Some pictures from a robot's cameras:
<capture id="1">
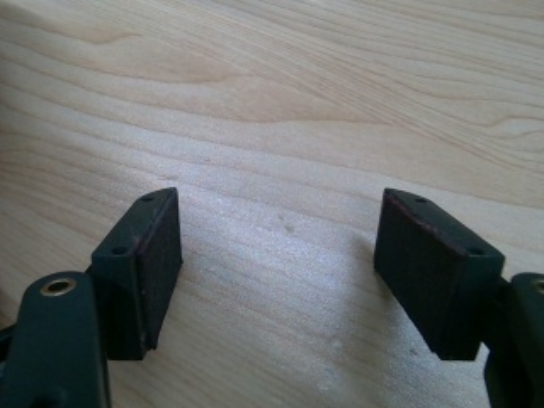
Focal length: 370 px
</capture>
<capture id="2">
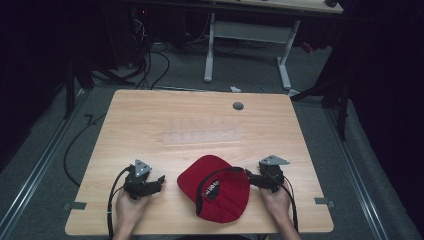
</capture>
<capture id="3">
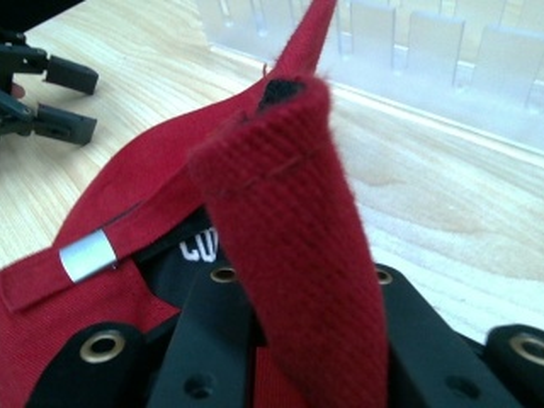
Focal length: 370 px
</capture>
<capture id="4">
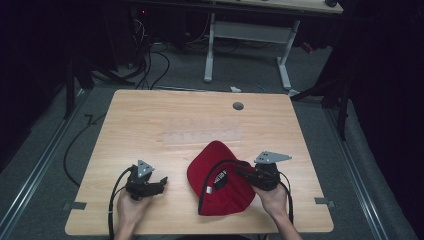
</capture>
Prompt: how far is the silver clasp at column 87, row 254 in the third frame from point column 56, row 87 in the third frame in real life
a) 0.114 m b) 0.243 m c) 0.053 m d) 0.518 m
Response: b)

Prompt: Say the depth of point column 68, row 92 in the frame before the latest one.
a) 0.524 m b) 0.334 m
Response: b)

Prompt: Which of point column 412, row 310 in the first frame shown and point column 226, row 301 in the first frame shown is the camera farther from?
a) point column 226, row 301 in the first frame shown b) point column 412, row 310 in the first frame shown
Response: a)

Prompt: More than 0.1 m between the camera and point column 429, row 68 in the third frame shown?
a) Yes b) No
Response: a)

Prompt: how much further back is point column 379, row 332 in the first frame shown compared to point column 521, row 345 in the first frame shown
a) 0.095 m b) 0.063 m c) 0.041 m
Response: c)

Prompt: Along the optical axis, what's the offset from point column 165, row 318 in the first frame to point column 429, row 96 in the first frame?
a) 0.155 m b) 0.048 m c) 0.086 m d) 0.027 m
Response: b)

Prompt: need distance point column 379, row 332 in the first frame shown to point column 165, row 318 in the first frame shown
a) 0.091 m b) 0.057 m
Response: b)

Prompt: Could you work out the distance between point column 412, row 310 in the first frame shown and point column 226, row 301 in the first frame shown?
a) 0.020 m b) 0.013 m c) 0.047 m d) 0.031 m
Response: c)

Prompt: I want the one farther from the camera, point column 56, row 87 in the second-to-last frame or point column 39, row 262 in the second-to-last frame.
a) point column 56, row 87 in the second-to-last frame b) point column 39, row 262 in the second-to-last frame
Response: a)

